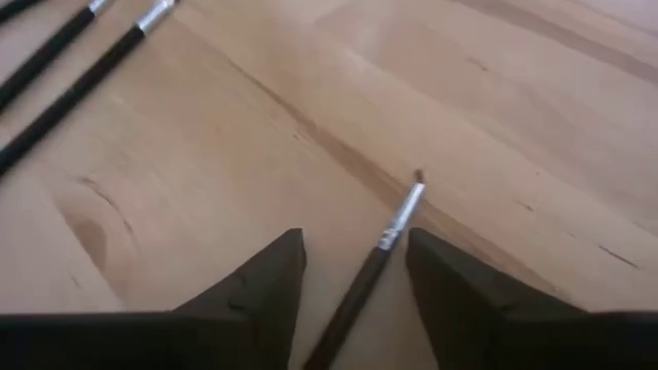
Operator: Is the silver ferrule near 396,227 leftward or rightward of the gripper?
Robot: Confirmed: right.
